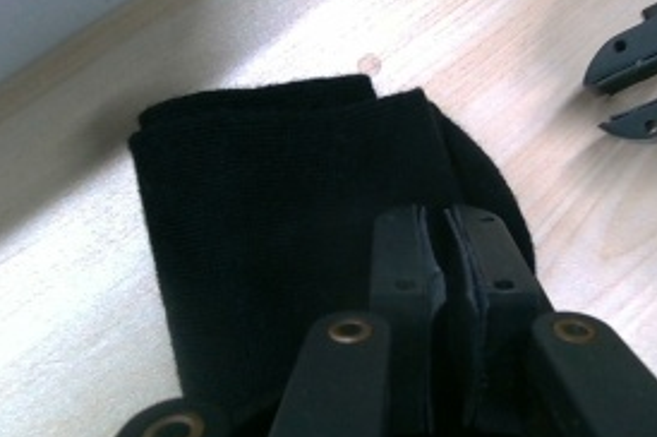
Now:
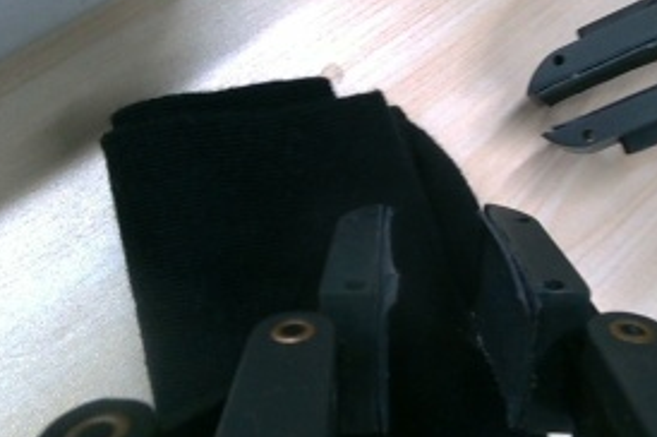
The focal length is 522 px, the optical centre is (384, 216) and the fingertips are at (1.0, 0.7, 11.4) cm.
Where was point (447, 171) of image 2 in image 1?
[484, 170]
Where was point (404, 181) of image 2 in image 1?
[441, 180]
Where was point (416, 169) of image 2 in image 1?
[453, 168]
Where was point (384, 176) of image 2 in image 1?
[422, 176]
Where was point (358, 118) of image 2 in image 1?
[399, 118]
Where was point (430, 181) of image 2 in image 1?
[467, 180]
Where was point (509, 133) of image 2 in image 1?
[562, 124]
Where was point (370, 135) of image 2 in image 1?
[409, 135]
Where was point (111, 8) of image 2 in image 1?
[140, 4]
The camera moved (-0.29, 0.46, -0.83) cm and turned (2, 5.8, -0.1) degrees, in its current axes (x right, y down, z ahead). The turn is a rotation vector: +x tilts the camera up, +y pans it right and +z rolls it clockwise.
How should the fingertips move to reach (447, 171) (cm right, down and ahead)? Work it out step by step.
Match in image 1: (484, 170)
Lens distortion: small
With the camera's turn undone = (484, 170) rotated by (-2, -5.8, 0.1) degrees = (430, 189)
Disparity in y = 189 - 171 = 18 px
Pixels from centre = 189 - 216 = -27 px
Depth = (focal length × move down - pixels from centre × move ahead) / disparity = (522 × 0.46 - (-27) × (-0.83)) / 18 = (240.12 - 22.41) / 18 = 217.71 / 18 = 12.1 cm
Right of the camera = (x - centre x) × depth / focal length = (447 - 384) × 12.1 / 522 = 1.5 cm
Down from the camera = (y - centre y) × depth / focal length = (171 - 216) × 12.1 / 522 = -1.0 cm
From the fingertips = (right, down, depth) - fingertips = (1.5, -1.0, 12.1) - (1.0, 0.7, 11.4) = (0.5, -1.7, 0.7) cm
Between the fingers? maybe
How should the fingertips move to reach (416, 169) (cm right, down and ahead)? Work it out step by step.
Match in image 1: (453, 168)
Lens distortion: small
With the camera's turn undone = (453, 168) rotated by (-2, -5.8, 0.1) degrees = (400, 187)
Disparity in y = 187 - 169 = 18 px
Pixels from centre = 187 - 216 = -29 px
Depth = (focal length × move down - pixels from centre × move ahead) / disparity = (522 × 0.46 - (-29) × (-0.83)) / 18 = (240.12 - 24.07) / 18 = 216.05 / 18 = 12.0 cm
Right of the camera = (x - centre x) × depth / focal length = (416 - 384) × 12.0 / 522 = 0.7 cm
Down from the camera = (y - centre y) × depth / focal length = (169 - 216) × 12.0 / 522 = -1.1 cm
From the fingertips = (right, down, depth) - fingertips = (0.7, -1.1, 12.0) - (1.0, 0.7, 11.4) = (-0.3, -1.8, 0.6) cm
Between the fingers? maybe
